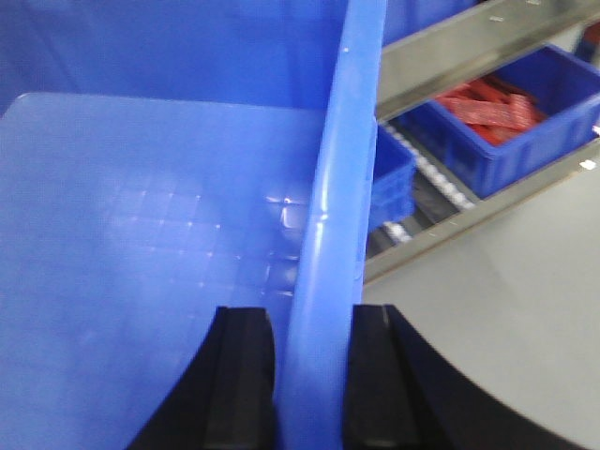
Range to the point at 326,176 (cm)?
I'd say 11.9 cm.
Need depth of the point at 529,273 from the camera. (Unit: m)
It's roughly 1.256 m from the lens.
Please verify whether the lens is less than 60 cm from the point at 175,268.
yes
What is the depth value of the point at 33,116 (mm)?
About 364 mm.
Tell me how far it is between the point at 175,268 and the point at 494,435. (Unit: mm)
Straight line: 268 mm.
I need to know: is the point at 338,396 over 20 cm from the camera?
no
